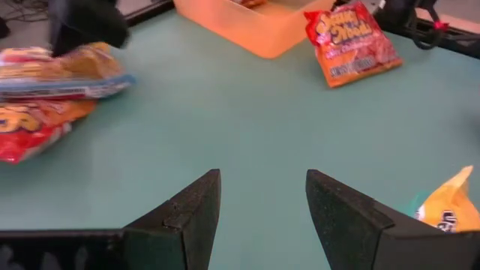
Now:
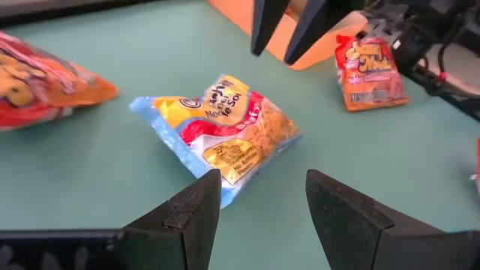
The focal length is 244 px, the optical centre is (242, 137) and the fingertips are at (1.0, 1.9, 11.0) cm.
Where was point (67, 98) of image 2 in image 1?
[62, 117]
